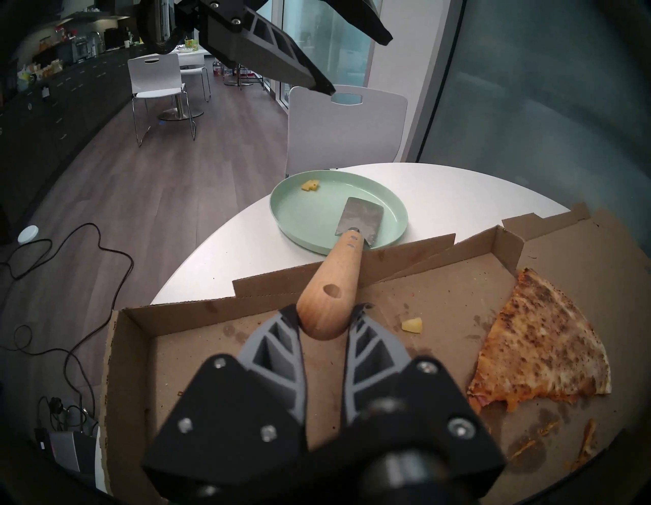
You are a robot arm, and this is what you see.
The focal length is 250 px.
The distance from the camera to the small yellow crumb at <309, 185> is 0.378 metres.
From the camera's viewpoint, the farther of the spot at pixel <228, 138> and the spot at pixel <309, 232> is the spot at pixel <228, 138>.
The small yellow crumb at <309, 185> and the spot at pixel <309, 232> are 0.107 metres apart.
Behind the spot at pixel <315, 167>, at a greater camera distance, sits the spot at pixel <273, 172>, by 1.052 metres.
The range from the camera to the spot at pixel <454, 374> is 0.192 metres.
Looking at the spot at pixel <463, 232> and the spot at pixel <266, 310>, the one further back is the spot at pixel <463, 232>.
